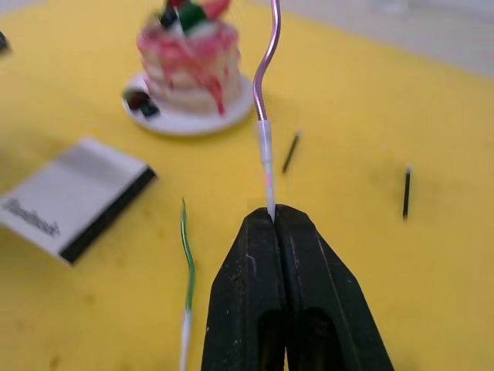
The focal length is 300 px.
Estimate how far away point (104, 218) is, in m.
0.20
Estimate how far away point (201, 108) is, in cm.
25.2
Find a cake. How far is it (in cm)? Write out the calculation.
Pixel: (187, 48)
Endpoints: (142, 62), (239, 55)
Size in pixels = sqrt((239 - 142)^2 + (62 - 55)^2) = 97 px
Physical size: about 7.8 cm
Distance from the camera = focal length * physical size / size in pixels = 300 * 7.8 / 97 = 24.1 cm
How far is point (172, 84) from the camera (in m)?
0.24
